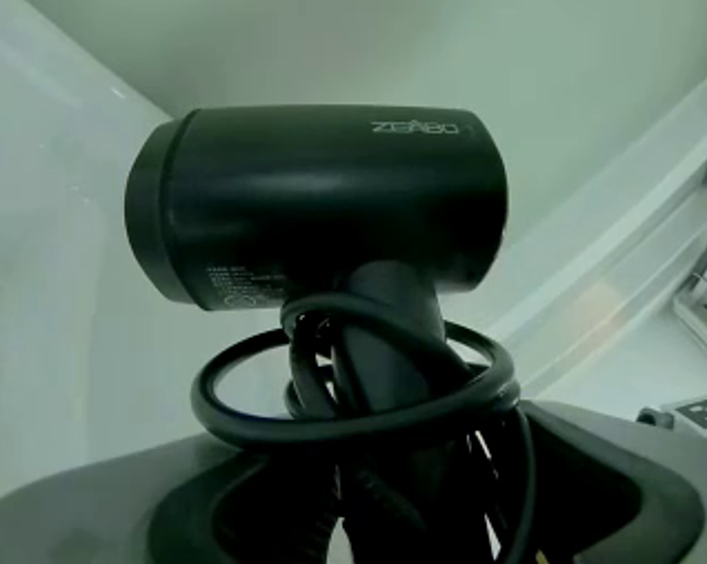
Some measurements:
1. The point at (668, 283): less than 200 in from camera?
yes
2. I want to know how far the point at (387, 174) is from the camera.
11 cm
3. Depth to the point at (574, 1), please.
44 cm
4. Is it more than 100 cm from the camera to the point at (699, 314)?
yes
